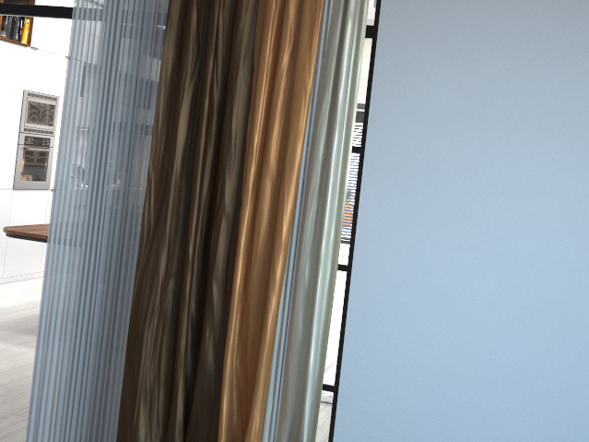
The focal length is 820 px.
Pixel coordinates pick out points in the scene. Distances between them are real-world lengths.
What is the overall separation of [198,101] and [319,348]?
1119 mm

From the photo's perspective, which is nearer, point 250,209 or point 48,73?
point 250,209

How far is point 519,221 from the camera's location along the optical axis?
10.1ft

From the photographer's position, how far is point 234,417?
3.38 m

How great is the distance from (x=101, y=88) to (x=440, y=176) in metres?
1.52

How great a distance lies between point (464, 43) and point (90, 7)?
1.65 metres

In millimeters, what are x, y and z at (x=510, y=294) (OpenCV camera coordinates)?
(825, 282, 3112)

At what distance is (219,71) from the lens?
3368 mm

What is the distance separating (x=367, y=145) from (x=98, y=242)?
1.25 m

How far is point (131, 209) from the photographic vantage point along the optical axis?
3.55 m

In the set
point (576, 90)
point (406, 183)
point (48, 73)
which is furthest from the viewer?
point (48, 73)

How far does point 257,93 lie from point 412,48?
0.64 meters

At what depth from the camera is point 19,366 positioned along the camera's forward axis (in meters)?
5.53

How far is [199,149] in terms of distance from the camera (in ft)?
10.9

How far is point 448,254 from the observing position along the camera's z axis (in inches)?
125

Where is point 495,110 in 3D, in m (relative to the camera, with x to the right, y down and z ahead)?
(0.78, -0.43, 3.10)

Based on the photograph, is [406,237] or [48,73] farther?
[48,73]

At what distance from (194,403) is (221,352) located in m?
0.23

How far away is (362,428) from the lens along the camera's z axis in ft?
10.9

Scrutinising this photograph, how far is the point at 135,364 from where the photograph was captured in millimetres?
3366

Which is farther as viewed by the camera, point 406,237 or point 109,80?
point 109,80

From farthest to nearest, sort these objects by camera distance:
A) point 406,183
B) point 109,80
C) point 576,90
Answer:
point 109,80 → point 406,183 → point 576,90

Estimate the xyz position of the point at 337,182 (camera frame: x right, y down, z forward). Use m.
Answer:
(0.17, -0.15, 3.25)
